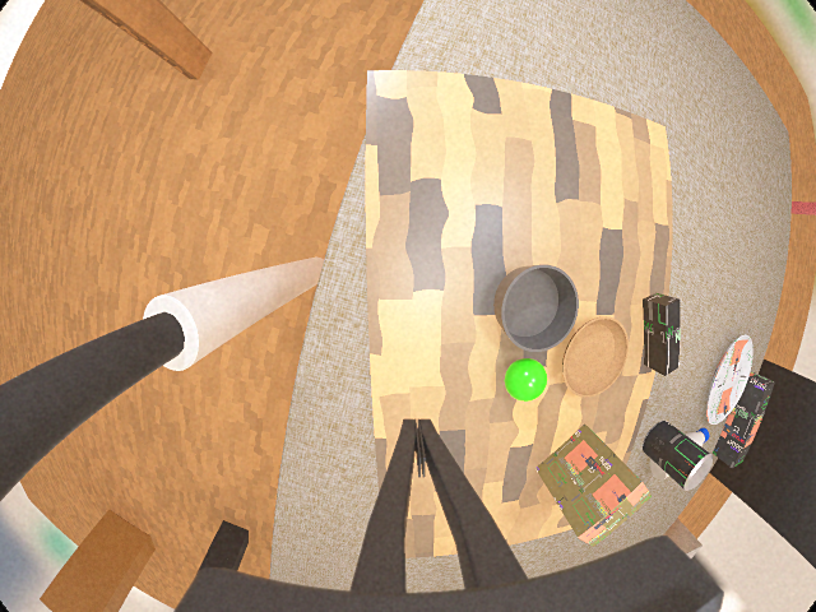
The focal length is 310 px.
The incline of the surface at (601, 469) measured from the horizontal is 90°.
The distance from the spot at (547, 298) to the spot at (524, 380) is 9.2 cm.
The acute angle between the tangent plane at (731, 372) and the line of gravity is 90°.
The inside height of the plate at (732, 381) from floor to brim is 1.7 cm.
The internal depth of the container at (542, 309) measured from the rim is 3.1 cm.
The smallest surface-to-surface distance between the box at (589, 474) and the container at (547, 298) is 15.8 cm.
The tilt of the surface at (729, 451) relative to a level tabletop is 90°.
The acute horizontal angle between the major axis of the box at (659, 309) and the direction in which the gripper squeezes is 73°.
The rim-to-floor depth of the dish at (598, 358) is 1.4 cm.
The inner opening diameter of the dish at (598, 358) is 9.6 cm.
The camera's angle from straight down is 12°.
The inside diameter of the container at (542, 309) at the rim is 8.1 cm.
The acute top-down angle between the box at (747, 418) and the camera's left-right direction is 88°.
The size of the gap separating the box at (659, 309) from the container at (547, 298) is 13.3 cm.
